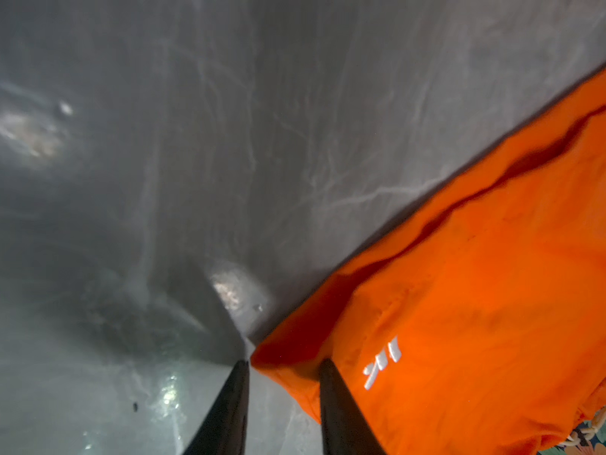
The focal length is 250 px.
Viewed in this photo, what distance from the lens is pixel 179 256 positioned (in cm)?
6.9

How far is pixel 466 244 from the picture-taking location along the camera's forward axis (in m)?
0.116

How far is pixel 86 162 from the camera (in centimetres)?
5.1

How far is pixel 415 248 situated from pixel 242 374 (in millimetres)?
77

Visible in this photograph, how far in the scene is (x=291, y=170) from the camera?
71 millimetres

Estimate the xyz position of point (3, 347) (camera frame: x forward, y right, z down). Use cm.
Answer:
(6.0, -7.8, 2.9)

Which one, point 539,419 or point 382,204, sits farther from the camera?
point 539,419

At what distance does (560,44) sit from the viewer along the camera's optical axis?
0.091 m

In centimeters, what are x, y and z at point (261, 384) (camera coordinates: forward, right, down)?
(10.9, -1.8, 6.4)

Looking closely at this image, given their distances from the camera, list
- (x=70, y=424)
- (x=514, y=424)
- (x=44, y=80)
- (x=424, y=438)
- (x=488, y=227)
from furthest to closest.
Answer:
(x=514, y=424), (x=424, y=438), (x=488, y=227), (x=70, y=424), (x=44, y=80)

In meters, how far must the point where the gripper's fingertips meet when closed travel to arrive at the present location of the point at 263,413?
0.042

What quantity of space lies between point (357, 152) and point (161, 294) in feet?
0.229

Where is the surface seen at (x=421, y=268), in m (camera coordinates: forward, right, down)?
(0.107, 0.048, 0.016)

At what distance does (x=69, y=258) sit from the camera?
5.8cm

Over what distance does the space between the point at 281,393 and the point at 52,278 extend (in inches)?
3.92

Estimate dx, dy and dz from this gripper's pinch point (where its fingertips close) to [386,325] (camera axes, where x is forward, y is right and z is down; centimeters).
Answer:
(2.0, 4.4, -1.2)

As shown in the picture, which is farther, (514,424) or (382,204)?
(514,424)

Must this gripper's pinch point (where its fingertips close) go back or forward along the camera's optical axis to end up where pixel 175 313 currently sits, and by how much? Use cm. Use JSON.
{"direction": "back", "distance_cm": 1.7}

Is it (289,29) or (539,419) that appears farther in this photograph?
(539,419)

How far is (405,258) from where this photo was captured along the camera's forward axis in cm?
10.2

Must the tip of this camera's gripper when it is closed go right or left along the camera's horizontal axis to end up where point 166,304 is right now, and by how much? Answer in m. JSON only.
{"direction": "left", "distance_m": 0.034}

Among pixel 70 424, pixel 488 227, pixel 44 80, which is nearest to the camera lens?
pixel 44 80

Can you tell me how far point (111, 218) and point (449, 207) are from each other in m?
0.112

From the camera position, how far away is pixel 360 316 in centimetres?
10.2

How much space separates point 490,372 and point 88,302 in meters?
0.258

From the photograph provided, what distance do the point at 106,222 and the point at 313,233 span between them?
0.186 feet

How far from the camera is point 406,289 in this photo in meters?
0.110
